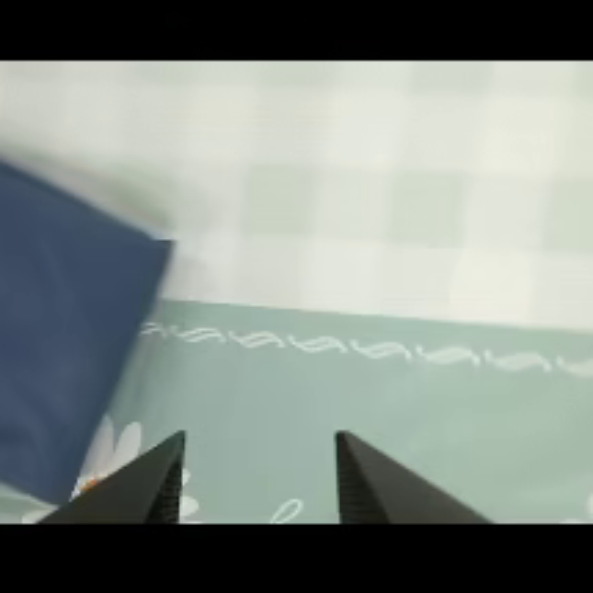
**What is the distance between the camera and the spot at pixel 340,147 in centimeters?**
I'd estimate 35.6 cm.

**How much distance separates the camera from the spot at pixel 20,222 in centimeters?**
Its depth is about 37.0 cm.

**So how far away from us is the spot at pixel 246,423 in this picture in centimeters?**
It's roughly 37.7 cm from the lens.

**Could you estimate how far the spot at pixel 208,219 is from the camera in centimeters?**
The camera is 37.2 cm from the spot at pixel 208,219.

**How far does the spot at pixel 313,329 lie from the point of view of this shot in centimeters?**
Roughly 36.7 cm from the viewpoint.

**From this vantage point, how far off is the spot at pixel 23,500 in centimeters?**
The spot at pixel 23,500 sits about 40.5 cm away.

